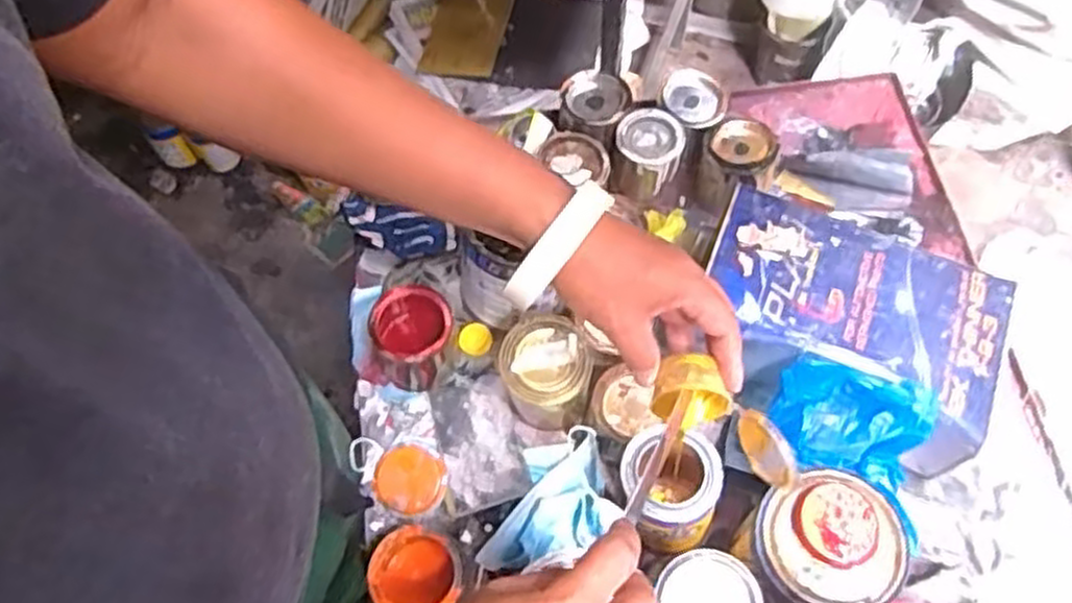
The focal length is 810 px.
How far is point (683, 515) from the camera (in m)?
0.587
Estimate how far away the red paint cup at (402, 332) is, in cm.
73.0
